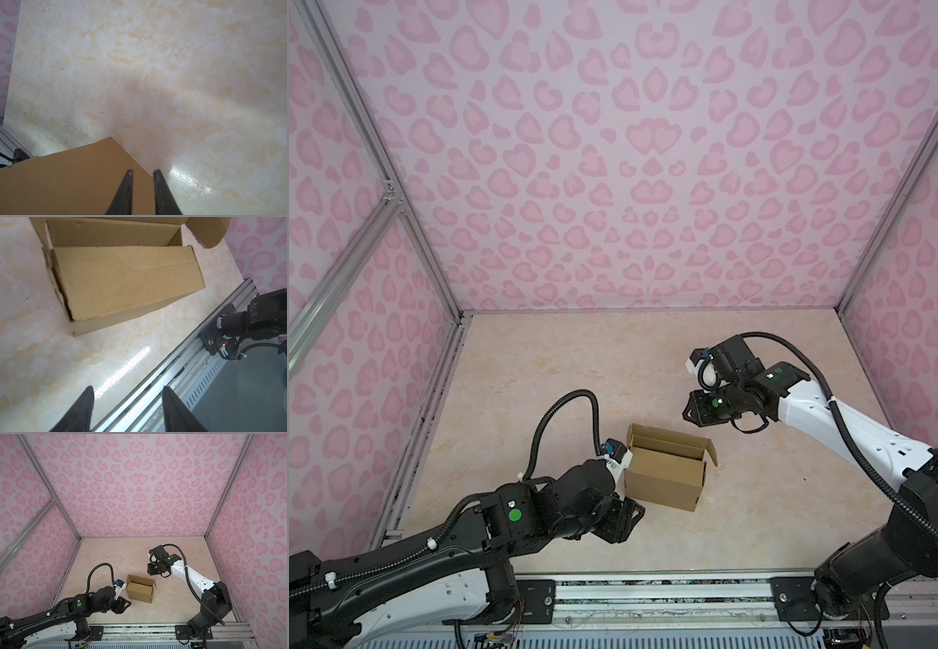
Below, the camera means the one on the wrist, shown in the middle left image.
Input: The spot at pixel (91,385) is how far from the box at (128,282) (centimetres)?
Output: Around 19.0 centimetres.
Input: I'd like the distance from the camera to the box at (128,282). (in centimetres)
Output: Around 10.0 centimetres.
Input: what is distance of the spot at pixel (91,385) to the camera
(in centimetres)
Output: Around 20.5 centimetres.
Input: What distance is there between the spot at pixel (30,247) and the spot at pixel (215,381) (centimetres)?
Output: Around 50.9 centimetres.
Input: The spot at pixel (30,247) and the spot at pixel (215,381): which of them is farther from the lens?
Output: The spot at pixel (215,381).
